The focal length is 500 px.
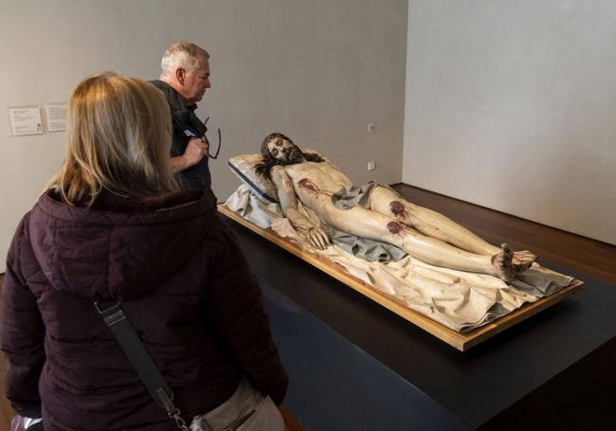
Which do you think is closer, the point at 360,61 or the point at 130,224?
the point at 130,224

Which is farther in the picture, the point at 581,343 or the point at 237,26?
the point at 237,26

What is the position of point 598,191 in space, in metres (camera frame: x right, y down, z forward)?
(2.36, -0.19, 4.05)

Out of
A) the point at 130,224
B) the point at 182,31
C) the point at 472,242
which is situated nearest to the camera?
the point at 130,224

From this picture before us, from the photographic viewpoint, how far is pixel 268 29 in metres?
4.54

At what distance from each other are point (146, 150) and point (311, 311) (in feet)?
4.15

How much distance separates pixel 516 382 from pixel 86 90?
1510mm

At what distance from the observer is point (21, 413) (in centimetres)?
126

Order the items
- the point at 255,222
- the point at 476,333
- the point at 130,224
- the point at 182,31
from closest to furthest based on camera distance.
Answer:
the point at 130,224
the point at 476,333
the point at 255,222
the point at 182,31

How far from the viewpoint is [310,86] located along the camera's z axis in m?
4.96

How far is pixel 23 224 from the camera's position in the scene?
105 centimetres

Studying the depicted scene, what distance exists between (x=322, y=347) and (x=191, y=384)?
104cm

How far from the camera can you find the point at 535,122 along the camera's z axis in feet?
14.4

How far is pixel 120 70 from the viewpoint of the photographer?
395cm

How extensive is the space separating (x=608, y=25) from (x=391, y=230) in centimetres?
272

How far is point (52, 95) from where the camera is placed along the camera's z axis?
12.1 feet

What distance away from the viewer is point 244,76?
4.53 metres

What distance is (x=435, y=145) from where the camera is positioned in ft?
17.9

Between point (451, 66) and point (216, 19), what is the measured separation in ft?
7.78

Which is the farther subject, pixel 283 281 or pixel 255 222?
pixel 255 222

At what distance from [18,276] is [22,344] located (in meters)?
0.19

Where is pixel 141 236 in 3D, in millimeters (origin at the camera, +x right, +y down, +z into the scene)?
(-305, 38, 915)

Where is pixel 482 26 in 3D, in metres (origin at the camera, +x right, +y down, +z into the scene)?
(1.63, -1.76, 4.65)
